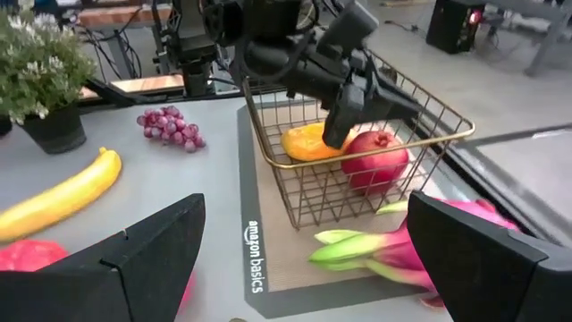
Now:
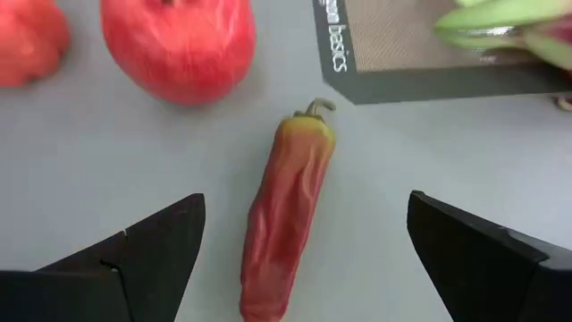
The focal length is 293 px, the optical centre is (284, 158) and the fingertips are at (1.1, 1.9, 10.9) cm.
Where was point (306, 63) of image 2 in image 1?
[233, 289]
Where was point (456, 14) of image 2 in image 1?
[320, 251]
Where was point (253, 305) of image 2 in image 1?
out of view
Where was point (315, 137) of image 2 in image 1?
out of view
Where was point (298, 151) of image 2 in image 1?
out of view
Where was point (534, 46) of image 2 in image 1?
[370, 267]
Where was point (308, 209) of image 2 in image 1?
out of view
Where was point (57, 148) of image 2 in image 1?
out of view
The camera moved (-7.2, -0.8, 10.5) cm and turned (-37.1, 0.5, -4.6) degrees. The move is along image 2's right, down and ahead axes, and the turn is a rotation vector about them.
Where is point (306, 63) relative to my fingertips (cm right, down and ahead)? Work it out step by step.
Same point in image 1: (233, 289)
Lens distortion: small
With the camera's turn undone = (233, 289) rotated by (37.1, -0.5, 4.6) degrees = (231, 86)
Shift in x = 231 - 306 = -75 px
Pixels from centre = 231 - 284 = -53 px
Depth = (focal length * move right - pixels from centre * move ahead) / shift = (293 * (-7.2) - (-53) * 10.5) / (-75) = (-2109.6 - (-556.5)) / (-75) = -1553.1 / (-75) = 20.7 cm
Right of the camera = (x - centre x) * depth / focal length = (306 - 284) * 20.7 / 293 = 1.6 cm
Down from the camera = (y - centre y) * depth / focal length = (63 - 158) * 20.7 / 293 = -6.7 cm
From the fingertips = (right, down, depth) - fingertips = (1.6, -6.7, 20.7) - (1.1, 1.9, 10.9) = (0.5, -8.6, 9.8) cm
Between the fingers? no
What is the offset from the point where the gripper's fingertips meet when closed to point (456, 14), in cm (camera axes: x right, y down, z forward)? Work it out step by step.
Same point in image 1: (320, 251)
Lens distortion: small
With the camera's turn undone = (320, 251) rotated by (37.1, -0.5, 4.6) degrees = (318, 57)
Shift in x = 318 - 456 = -138 px
Pixels from centre = 318 - 284 = 34 px
Depth = (focal length * move right - pixels from centre * move ahead) / shift = (293 * (-7.2) - 34 * 10.5) / (-138) = (-2109.6 - 357) / (-138) = -2466.6 / (-138) = 17.9 cm
Right of the camera: about 10.7 cm
Down from the camera: about -8.9 cm
From the fingertips = (right, down, depth) - fingertips = (10.7, -8.9, 17.9) - (1.1, 1.9, 10.9) = (9.6, -10.8, 7.0) cm
Between the fingers? no
